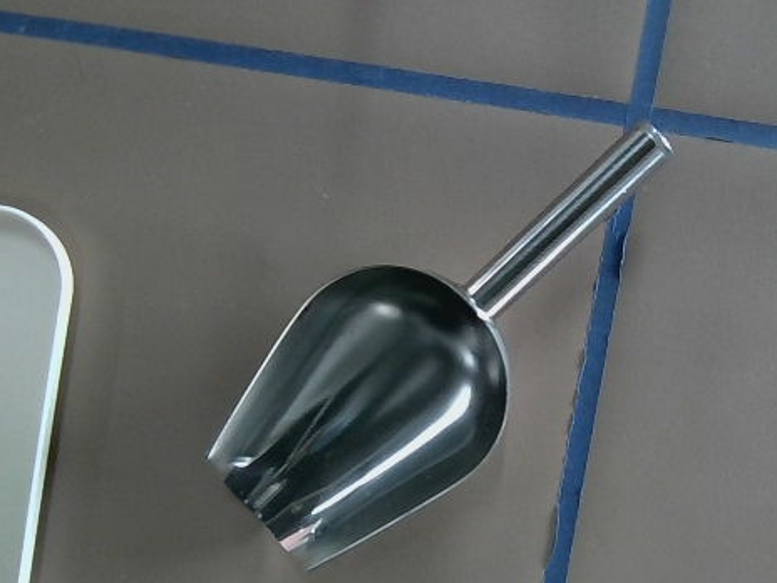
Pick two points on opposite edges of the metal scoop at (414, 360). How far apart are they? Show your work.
Physical size ≈ 23.8 cm
Edges: (258, 517), (649, 126)
Size in the image = √((649 - 258)² + (517 - 126)²) = 553 px
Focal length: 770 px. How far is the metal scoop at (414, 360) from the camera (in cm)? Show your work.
Distance = focal length · physical size / size in the image = 770 · 23.8 / 553 = 33.1 cm
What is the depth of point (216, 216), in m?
0.36
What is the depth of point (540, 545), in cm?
35.2
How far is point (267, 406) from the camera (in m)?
0.34
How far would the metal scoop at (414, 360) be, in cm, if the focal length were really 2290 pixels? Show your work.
Distance = focal length · physical size / size in the image = 2290 · 23.8 / 553 = 98.6 cm
